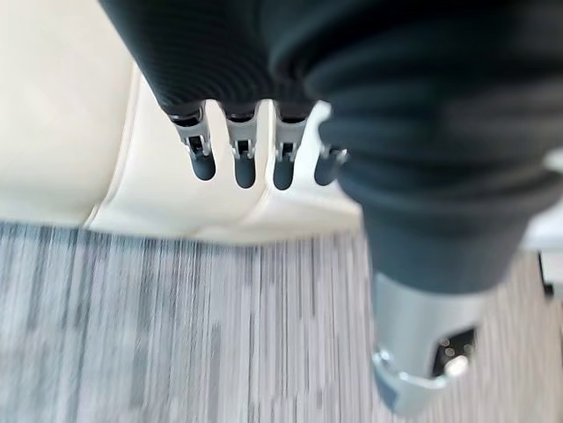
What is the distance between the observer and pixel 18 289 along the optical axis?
480mm

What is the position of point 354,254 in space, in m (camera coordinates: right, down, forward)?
(0.297, 0.111, 1.178)

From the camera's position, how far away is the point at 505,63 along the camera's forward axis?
3.6 cm

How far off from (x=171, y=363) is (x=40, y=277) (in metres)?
0.32

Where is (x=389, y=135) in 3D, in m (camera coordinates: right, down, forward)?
(0.018, -0.017, 0.048)

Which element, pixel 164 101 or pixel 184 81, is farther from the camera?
pixel 164 101

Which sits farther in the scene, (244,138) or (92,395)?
(92,395)

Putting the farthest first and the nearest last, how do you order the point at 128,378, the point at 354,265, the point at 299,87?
the point at 354,265, the point at 128,378, the point at 299,87

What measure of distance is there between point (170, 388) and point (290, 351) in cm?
37.6

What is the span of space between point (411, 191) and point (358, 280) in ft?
3.87

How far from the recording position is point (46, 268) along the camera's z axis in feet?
1.67

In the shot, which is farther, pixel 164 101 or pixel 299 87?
pixel 164 101

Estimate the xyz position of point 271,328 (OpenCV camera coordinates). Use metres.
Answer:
(-0.045, 0.305, 0.839)

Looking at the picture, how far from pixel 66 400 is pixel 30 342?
0.13m

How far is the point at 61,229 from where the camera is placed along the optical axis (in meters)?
0.53

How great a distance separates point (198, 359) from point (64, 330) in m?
0.29

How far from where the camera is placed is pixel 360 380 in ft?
3.57

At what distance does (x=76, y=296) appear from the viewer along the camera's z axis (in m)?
0.53

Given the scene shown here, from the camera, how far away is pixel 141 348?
0.60 m

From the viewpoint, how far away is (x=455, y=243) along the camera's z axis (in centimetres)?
4.9

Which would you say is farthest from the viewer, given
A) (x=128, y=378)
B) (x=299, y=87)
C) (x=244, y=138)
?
(x=128, y=378)

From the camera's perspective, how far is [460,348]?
6.1 cm

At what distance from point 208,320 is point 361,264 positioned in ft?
2.40
